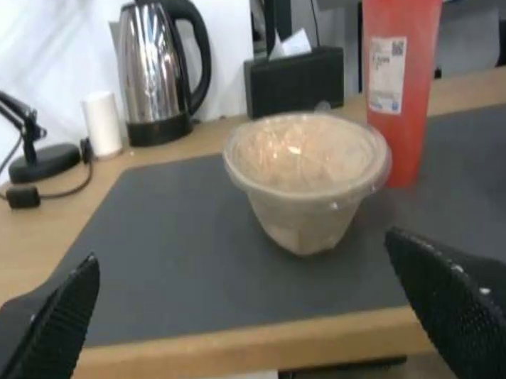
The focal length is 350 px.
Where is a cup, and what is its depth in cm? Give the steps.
Position in the image: (99, 105)
Opposite edges: (88, 127), (119, 121)
Span in pixels = √((119 - 88)² + (127 - 121)²) = 32 px
Real span ≈ 6.4 cm
Depth = focal length × real span / span in pixels = 350 × 6.4 / 32 = 70.0 cm
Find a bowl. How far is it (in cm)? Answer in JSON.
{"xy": [305, 167], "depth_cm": 39.9}
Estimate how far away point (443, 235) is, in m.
0.313
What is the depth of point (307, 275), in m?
0.299
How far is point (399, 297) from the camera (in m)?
0.260
